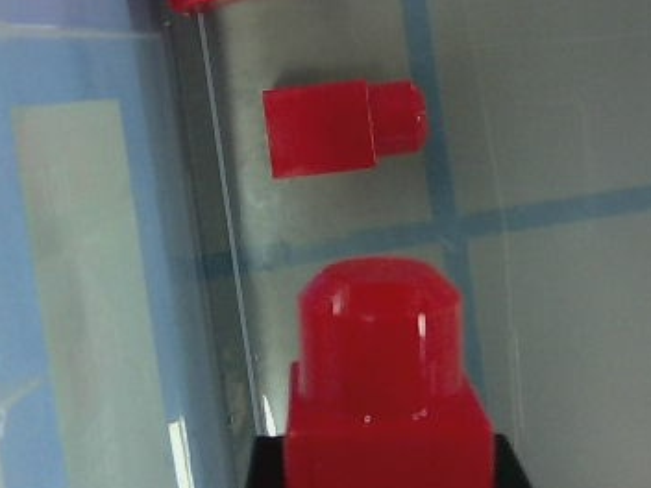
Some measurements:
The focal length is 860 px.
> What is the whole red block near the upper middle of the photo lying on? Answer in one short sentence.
It is lying on a grey surface.
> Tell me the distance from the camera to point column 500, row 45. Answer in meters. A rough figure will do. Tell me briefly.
0.33 meters from the camera.
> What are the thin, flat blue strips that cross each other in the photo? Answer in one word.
Tape
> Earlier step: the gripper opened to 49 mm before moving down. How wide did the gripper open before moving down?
49 mm
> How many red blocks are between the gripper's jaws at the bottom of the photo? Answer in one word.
One
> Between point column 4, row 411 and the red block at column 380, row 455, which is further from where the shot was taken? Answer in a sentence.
Point column 4, row 411 sits farther back.
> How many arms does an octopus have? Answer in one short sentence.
An octopus has eight arms.
